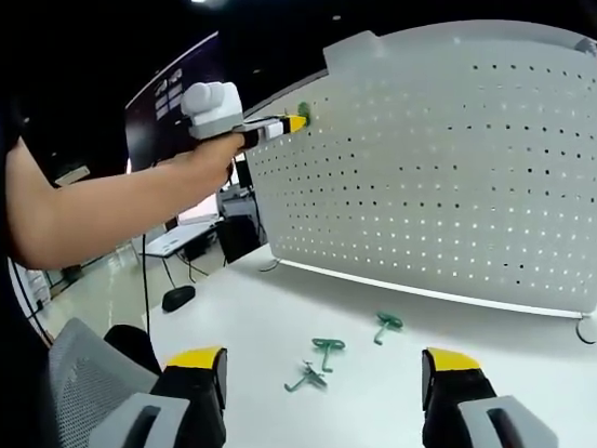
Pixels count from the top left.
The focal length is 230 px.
more distant: the spot at pixel (446, 156) or the spot at pixel (329, 218): The spot at pixel (329, 218)
the spot at pixel (466, 329) depth estimate: 0.22 m
closest between the spot at pixel (208, 152) and the spot at pixel (308, 262): The spot at pixel (208, 152)
depth reading for the spot at pixel (382, 223): 0.34 m
the spot at pixel (446, 156) → the spot at pixel (308, 262) length: 0.36 m
sensor-to-spot at pixel (367, 351) distance: 0.25 m
the spot at pixel (367, 351) distance from the spot at pixel (208, 152): 0.32 m
